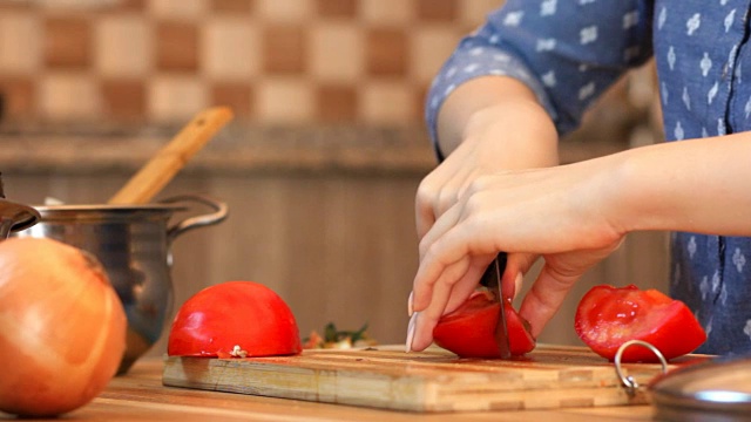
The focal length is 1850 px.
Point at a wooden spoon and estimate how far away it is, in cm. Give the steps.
Position in the image: (171, 157)
Endpoints: (117, 204), (227, 107)
Span in the image = sqrt((227 - 117)**2 + (204 - 107)**2) = 147 px
Physical span ~ 10.3 cm
Depth = focal length * physical span / span in the image = 1850 * 10.3 / 147 = 129.6 cm
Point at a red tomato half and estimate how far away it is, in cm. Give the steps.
Position in the image: (234, 324)
Endpoints: (173, 325), (296, 321)
Span in the image = sqrt((296 - 173)**2 + (325 - 321)**2) = 123 px
Physical span ~ 7.2 cm
Depth = focal length * physical span / span in the image = 1850 * 7.2 / 123 = 108.3 cm
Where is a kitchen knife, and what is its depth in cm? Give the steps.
Position in the image: (498, 291)
Endpoints: (495, 257), (503, 358)
Span in the image = sqrt((503 - 495)**2 + (358 - 257)**2) = 101 px
Physical span ~ 6.0 cm
Depth = focal length * physical span / span in the image = 1850 * 6.0 / 101 = 109.9 cm
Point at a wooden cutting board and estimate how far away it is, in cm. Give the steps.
Position in the image: (420, 378)
Endpoints: (162, 378), (692, 359)
Span in the image = sqrt((692 - 162)**2 + (378 - 359)**2) = 530 px
Physical span ~ 27.8 cm
Depth = focal length * physical span / span in the image = 1850 * 27.8 / 530 = 97.0 cm
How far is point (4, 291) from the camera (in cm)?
88.8
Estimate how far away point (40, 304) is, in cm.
88.6
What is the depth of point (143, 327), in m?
1.22
